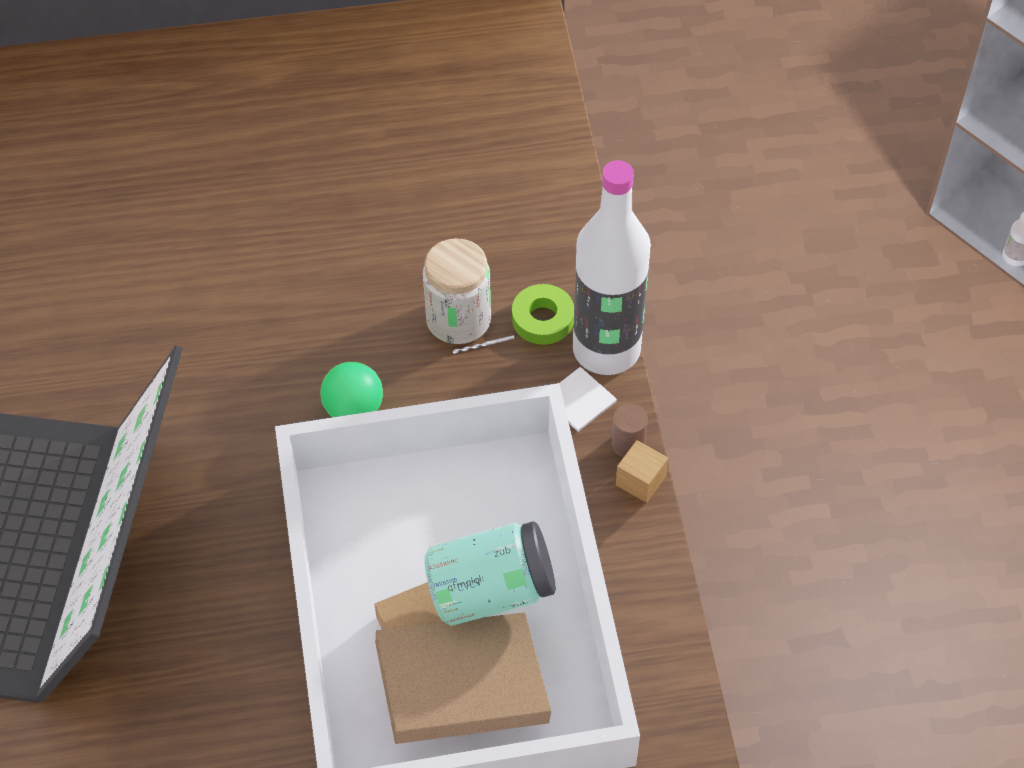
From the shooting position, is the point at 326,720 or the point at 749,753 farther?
the point at 749,753

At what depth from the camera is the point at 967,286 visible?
3.169m

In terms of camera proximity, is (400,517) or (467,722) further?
(400,517)

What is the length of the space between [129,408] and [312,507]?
0.799 ft

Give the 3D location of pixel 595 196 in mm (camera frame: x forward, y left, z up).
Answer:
(2153, -99, 221)

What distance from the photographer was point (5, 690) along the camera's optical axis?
179.9 centimetres

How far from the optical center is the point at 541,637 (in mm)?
1837

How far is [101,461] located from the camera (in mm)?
1943

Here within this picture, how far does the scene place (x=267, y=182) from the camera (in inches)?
85.36

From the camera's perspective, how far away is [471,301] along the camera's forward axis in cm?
197.1

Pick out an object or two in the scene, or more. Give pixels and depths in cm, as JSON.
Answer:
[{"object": "jar", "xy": [457, 291], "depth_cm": 195.4}]

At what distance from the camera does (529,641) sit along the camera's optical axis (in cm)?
178.4

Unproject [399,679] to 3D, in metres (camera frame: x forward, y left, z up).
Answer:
(1.740, 0.107, -0.282)

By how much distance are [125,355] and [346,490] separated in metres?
0.310

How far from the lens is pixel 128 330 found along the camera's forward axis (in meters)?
2.051

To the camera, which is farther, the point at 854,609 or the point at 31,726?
the point at 854,609

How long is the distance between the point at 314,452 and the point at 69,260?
414 millimetres

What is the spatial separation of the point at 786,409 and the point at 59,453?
4.708ft
